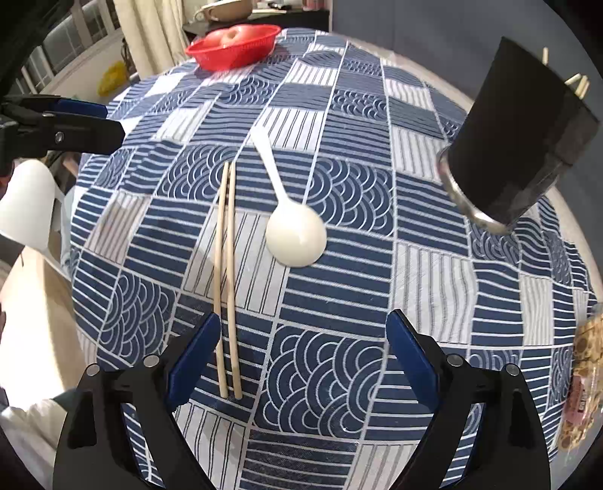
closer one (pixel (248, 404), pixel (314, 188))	pixel (248, 404)
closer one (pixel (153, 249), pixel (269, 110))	pixel (153, 249)
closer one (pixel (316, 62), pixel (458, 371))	pixel (458, 371)
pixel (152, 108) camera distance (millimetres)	271
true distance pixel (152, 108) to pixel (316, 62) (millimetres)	287
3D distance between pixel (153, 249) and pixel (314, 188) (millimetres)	146
